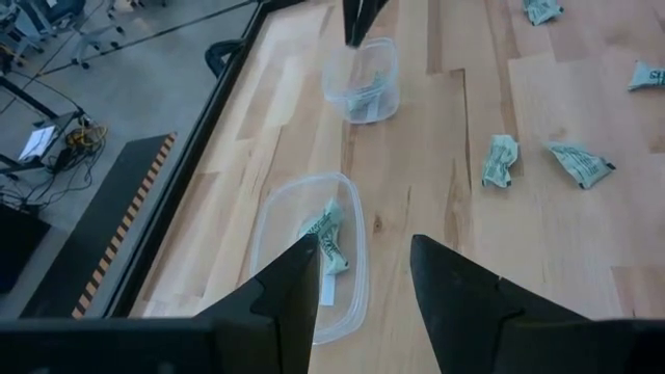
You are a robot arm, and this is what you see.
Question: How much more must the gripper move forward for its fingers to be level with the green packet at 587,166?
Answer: 15.5 centimeters.

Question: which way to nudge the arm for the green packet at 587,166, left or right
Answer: Right.

